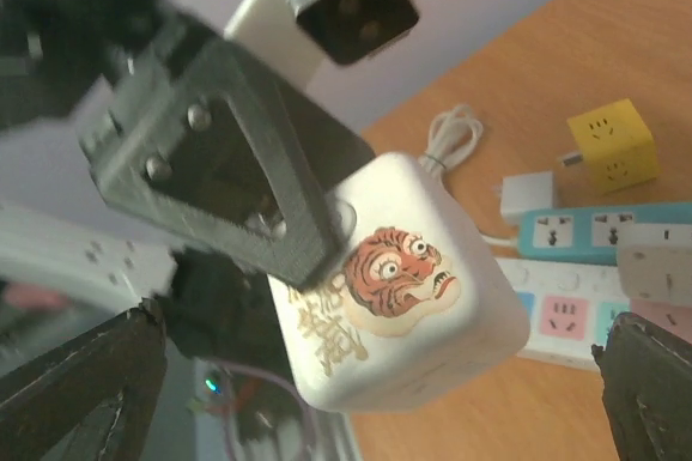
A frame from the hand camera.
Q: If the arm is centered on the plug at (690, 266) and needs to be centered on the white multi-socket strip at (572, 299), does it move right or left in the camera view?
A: left
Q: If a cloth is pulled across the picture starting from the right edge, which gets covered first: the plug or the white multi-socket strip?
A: the plug
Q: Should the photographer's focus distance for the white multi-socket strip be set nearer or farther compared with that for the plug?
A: farther
